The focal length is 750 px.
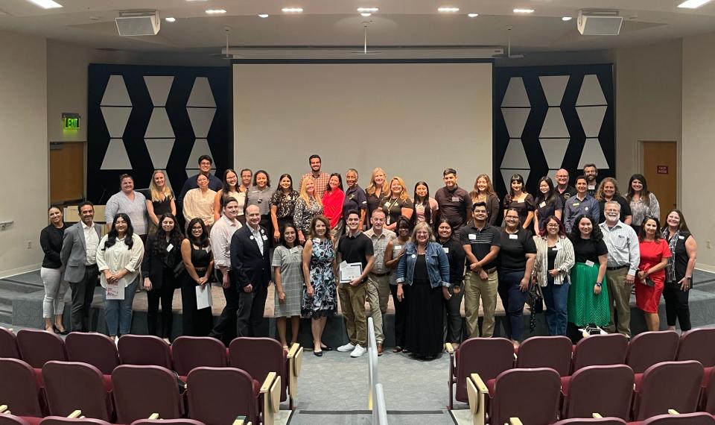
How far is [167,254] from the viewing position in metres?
7.41

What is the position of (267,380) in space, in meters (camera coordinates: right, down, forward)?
(-0.64, 1.18, 5.27)

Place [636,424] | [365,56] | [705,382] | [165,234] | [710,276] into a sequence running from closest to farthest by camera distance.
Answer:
[636,424] < [705,382] < [165,234] < [710,276] < [365,56]

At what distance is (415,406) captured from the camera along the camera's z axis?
20.3ft

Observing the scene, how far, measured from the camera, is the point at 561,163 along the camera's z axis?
13680mm

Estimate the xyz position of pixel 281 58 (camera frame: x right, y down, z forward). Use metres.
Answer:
(-1.26, -2.56, 12.48)

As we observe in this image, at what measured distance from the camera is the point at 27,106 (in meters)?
10.9

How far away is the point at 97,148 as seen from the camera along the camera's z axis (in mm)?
13172

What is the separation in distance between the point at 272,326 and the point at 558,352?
3.27 meters

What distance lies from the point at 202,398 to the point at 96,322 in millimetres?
3941

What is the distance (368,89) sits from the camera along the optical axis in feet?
40.6

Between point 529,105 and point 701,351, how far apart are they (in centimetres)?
866

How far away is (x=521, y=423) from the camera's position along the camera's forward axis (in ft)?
15.5

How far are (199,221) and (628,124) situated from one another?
871 cm

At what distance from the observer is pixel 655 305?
7.69m

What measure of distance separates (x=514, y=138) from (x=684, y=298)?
6726 mm

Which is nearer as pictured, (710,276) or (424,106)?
(710,276)

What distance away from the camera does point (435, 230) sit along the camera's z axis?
8.95 m

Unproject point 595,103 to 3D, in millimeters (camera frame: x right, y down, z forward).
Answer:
(4230, -1940, 13312)

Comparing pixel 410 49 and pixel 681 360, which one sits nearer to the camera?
pixel 681 360

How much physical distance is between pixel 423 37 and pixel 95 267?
668cm

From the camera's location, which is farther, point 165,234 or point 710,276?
point 710,276

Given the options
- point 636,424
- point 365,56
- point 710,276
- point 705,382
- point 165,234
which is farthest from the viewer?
point 365,56
